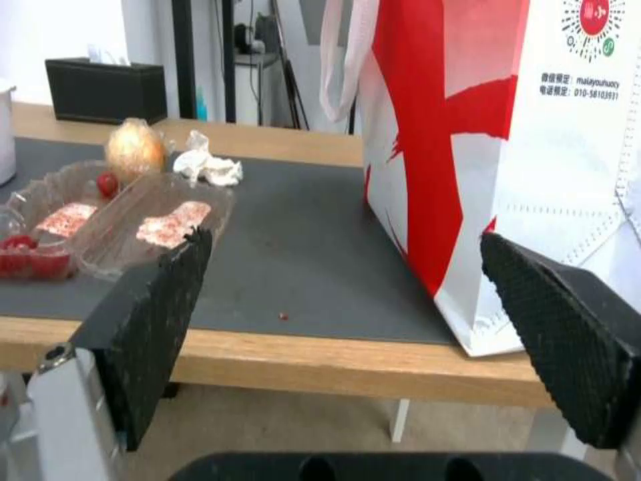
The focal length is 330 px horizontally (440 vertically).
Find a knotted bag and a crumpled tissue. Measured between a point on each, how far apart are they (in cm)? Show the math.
Knotted bag: at (133, 150), depth ≈ 48.7 cm
Crumpled tissue: at (207, 166), depth ≈ 51.5 cm
Difference across the image ≈ 10.2 cm
Depth difference = 51.5 − 48.7 = 2.8 cm
Total distance = √(difference across the image² + depth difference²) = √(10.2² + 2.8²) = 10.6 cm
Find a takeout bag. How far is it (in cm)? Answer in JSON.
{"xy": [467, 134], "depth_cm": 24.2}
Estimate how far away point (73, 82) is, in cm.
73.7
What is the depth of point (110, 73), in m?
0.733
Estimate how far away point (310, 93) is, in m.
3.036
